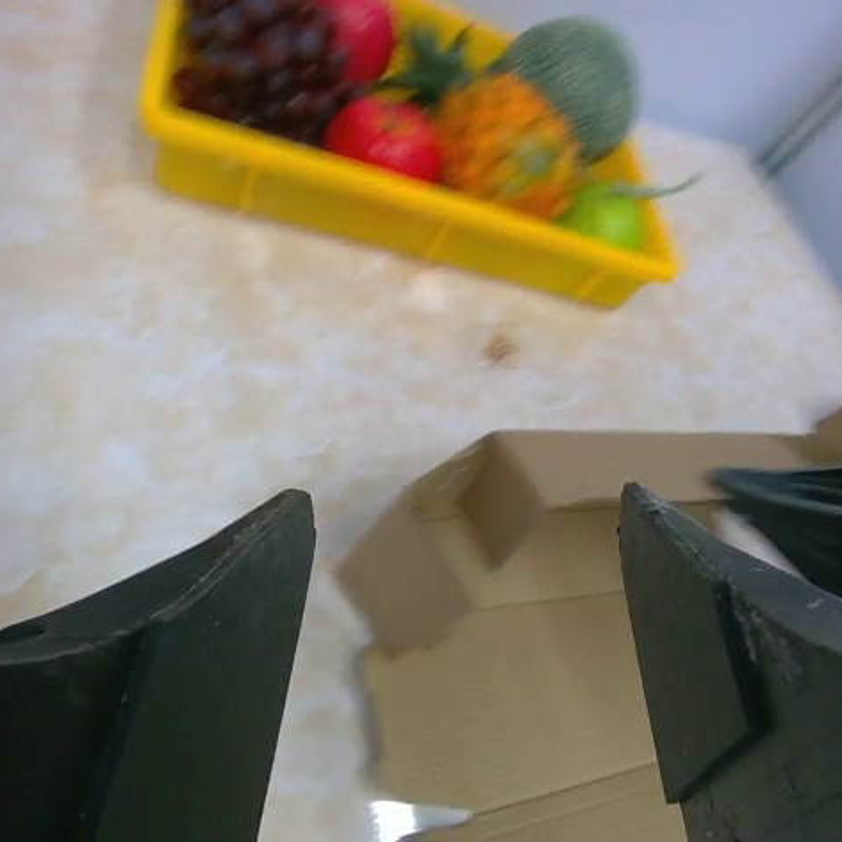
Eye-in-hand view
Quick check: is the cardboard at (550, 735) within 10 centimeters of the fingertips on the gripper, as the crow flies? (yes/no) No
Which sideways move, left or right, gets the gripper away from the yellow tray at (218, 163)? Right
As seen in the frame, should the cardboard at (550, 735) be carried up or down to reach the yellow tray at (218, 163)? Up
